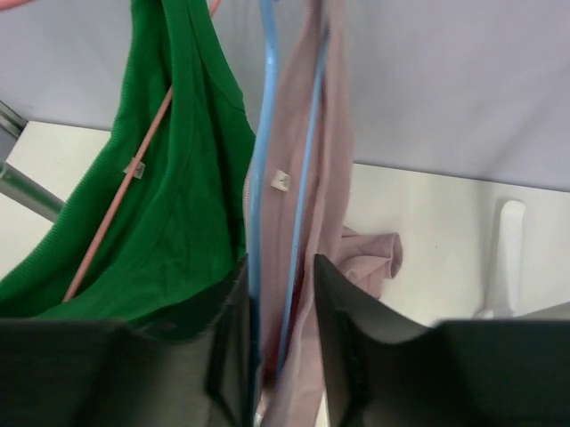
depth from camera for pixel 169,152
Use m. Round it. Roughly 0.24 meters from the viewpoint.
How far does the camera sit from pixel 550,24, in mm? Estimated at 297 millimeters.
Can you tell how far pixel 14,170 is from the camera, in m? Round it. Pixel 14,170 sits about 0.29 meters away.
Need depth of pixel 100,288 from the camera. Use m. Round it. 0.21 meters from the camera.
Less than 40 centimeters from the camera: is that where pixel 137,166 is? Yes
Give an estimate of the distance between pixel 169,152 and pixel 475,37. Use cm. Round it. Close to 30 centimeters.
